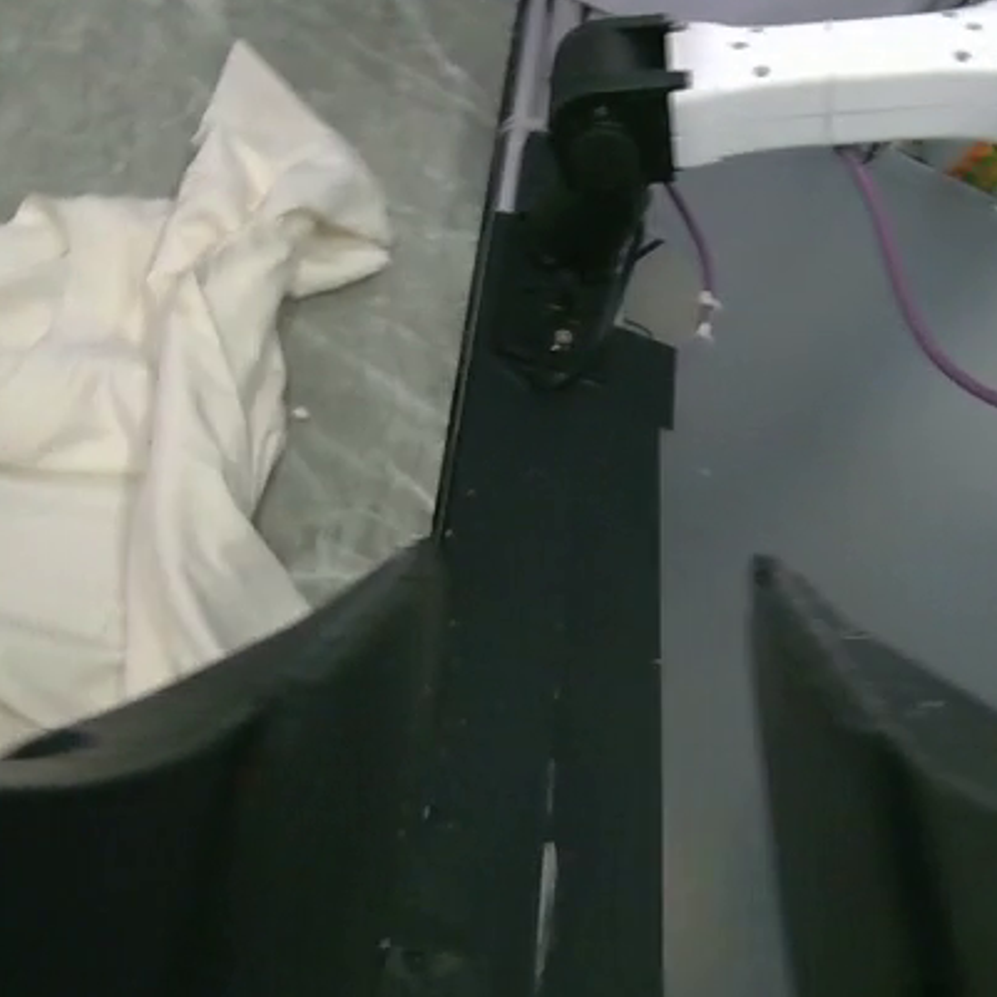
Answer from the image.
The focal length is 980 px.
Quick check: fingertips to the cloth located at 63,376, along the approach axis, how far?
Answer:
Looks like 21.6 centimetres.
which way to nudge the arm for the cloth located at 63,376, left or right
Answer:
Going by the photo, left.
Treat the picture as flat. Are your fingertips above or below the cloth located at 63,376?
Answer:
In the picture, the fingertips are below the cloth located at 63,376.
